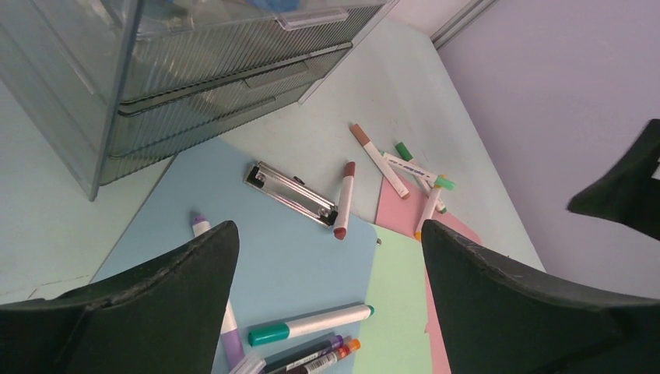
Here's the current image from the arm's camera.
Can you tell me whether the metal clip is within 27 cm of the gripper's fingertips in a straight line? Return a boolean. true
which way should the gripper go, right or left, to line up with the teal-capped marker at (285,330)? left
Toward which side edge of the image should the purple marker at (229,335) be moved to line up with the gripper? right
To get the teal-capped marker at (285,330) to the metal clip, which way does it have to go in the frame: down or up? up
